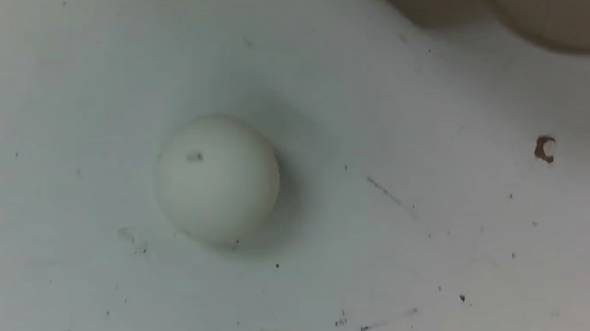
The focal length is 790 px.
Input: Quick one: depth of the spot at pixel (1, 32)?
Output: about 26.4 cm
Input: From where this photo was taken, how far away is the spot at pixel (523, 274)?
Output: about 30.4 cm
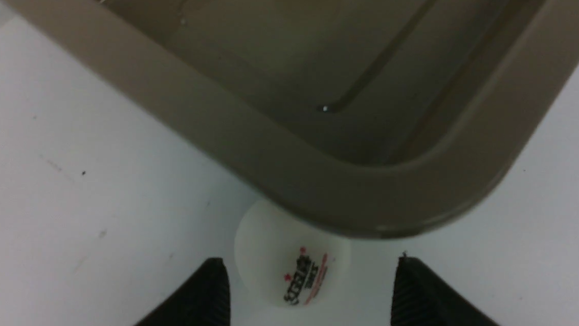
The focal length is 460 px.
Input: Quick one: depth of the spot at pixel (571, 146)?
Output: about 19.9 cm
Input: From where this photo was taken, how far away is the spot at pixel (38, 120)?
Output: about 22.3 cm
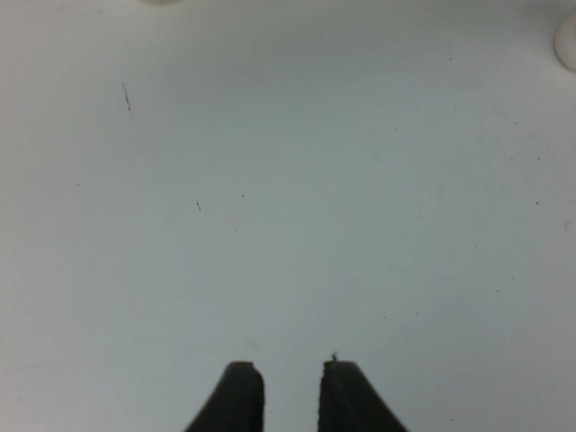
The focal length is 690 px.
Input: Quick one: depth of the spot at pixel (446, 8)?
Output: about 43.5 cm
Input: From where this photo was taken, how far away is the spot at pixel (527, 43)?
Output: about 43.4 cm
